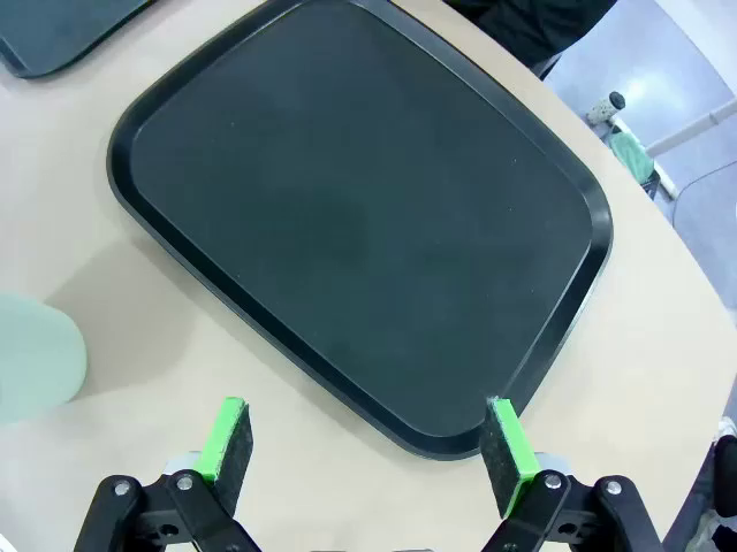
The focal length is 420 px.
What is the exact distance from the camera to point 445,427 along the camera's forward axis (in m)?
0.264

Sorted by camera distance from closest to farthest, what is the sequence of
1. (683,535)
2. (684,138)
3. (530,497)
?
1. (530,497)
2. (684,138)
3. (683,535)

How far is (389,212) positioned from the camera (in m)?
0.277

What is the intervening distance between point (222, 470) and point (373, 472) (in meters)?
0.184

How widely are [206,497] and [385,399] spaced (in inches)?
7.38

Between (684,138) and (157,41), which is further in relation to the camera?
(684,138)

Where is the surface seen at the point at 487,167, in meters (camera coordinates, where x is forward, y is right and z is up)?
(0.298, 0.089, 0.089)

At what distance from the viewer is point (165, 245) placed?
23.5cm

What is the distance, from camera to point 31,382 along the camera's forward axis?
154 millimetres

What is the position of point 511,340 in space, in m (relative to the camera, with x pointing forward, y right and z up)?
(0.282, 0.101, -0.039)

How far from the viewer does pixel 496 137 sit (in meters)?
0.303

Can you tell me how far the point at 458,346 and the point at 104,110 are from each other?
0.315m

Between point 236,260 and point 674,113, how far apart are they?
2.118 m

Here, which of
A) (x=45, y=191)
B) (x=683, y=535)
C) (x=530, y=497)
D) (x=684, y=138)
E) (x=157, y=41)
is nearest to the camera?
(x=530, y=497)

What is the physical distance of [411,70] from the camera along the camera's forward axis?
0.981 feet

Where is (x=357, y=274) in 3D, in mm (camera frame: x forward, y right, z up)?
(267, -8, 7)

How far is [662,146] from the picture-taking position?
4.062 ft

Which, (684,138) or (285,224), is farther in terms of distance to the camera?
(684,138)

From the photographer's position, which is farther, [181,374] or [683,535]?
[683,535]

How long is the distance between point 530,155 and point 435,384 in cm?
19.5

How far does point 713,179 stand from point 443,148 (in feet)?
6.955

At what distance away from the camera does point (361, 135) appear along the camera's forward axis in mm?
282

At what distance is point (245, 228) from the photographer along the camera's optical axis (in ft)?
0.849
